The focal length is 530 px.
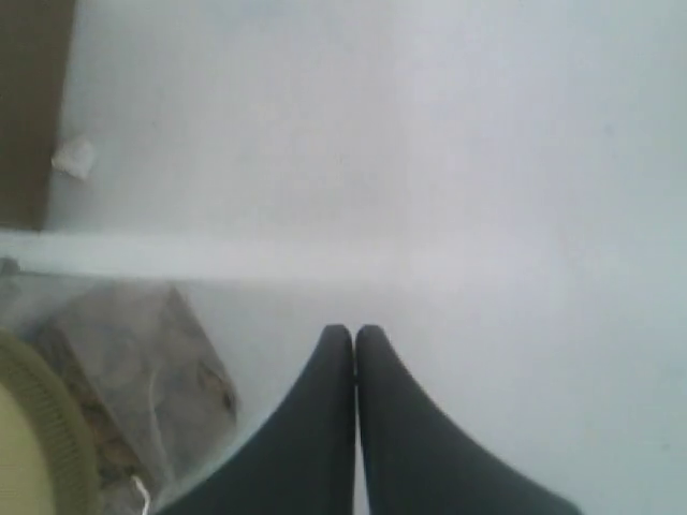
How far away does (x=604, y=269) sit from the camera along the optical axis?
27.3cm

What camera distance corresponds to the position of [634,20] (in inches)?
10.99

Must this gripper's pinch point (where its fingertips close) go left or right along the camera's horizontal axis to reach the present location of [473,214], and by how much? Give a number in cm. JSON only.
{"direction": "right", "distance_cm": 6.9}

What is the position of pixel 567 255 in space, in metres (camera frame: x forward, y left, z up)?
(0.274, -0.116, -0.011)

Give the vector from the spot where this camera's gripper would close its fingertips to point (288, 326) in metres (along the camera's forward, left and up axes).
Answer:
(0.154, 0.027, -0.016)

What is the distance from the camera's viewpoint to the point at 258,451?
7.2cm

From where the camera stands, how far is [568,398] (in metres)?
0.269

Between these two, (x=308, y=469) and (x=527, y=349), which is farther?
(x=527, y=349)

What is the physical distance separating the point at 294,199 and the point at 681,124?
204 millimetres

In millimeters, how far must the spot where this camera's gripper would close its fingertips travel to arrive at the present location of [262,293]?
160

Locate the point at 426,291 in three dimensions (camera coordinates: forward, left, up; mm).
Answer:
(274, -44, -29)

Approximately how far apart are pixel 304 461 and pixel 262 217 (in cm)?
21.6

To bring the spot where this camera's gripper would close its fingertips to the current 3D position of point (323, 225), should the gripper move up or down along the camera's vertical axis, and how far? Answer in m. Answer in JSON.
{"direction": "up", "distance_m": 0.036}

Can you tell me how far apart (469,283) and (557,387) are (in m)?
0.067

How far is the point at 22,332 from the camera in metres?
0.275

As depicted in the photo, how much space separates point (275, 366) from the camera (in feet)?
0.893

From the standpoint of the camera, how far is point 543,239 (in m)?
0.275

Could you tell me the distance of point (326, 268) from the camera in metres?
0.276

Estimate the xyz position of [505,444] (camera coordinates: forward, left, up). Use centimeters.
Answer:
(26.7, -8.2, -10.5)

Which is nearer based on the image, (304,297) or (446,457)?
(446,457)

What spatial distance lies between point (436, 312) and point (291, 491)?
0.718 ft

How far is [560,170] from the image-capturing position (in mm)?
277

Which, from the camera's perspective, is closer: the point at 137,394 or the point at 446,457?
the point at 446,457

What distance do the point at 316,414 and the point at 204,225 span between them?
0.210 metres

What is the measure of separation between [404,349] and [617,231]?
126 millimetres
